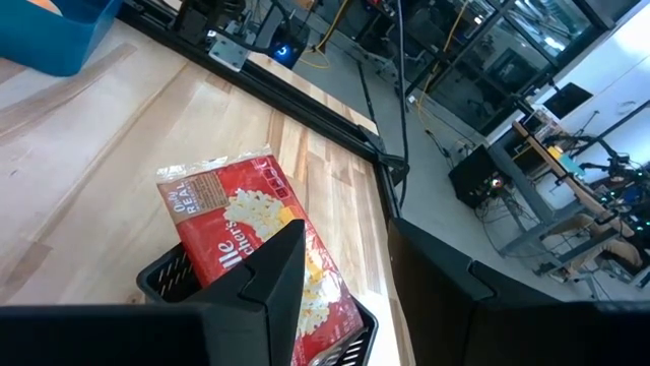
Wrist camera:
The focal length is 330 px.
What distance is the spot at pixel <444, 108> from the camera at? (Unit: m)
Looks like 4.615 m.

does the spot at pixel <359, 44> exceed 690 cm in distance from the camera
No

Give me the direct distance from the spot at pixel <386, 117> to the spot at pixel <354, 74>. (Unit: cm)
approx 85.4 cm

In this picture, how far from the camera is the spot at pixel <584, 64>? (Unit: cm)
Somewhere near 384.4 cm.

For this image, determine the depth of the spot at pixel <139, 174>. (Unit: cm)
30.2 cm.

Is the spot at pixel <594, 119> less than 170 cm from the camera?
No

